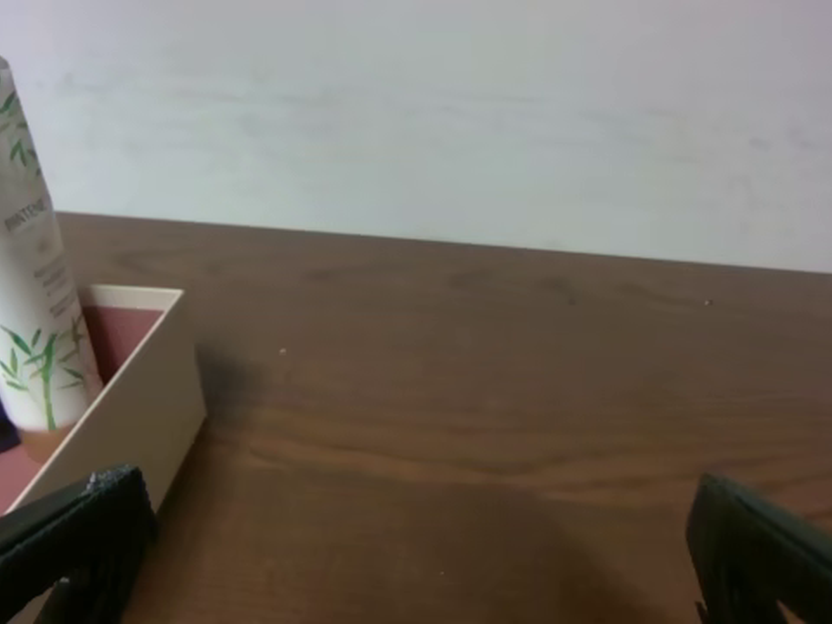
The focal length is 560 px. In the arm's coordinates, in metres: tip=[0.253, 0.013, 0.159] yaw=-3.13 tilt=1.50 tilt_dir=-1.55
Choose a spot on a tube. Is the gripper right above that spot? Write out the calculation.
Tube: pixel (11, 243)
Where the gripper would land: below the image
Error right in the image ≈ -0.188 m
Error up in the image ≈ 0.174 m
Image right, in the arm's axes = (cos(yaw), sin(yaw)) = (cos(-3.13), sin(-3.13)) = (-1.000, -0.012)
Image up, in the arm's axes = (-sin(yaw), cos(yaw)) = (0.012, -1.000)
Move = error right · image right + error up · image up = -0.188 · (-1.000, -0.012) + 0.174 · (0.012, -1.000) = (0.190, -0.172) m
Goal = tip + move = (0.253, 0.013) + (0.190, -0.172) = (0.443, -0.159) m
Length of the move = √(0.190² + (-0.172)²) = 0.256 m
Lined up (within 0.02 m)? 0.256 ≥ 0.02, so no
